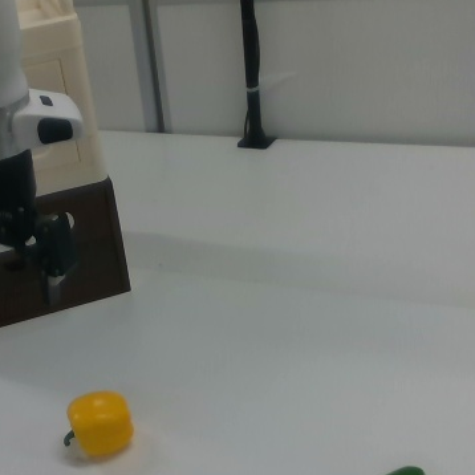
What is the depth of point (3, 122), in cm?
70.5
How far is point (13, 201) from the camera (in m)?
0.76
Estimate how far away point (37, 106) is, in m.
0.73
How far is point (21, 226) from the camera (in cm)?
78.2
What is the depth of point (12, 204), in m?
0.76
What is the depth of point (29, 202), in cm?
77.3
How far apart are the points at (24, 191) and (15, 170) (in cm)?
2.6
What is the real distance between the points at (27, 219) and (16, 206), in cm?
1.9
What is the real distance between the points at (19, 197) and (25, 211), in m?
0.02
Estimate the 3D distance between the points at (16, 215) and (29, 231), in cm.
2.0
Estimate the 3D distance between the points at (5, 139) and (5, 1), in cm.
11.5
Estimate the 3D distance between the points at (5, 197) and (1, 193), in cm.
0.6
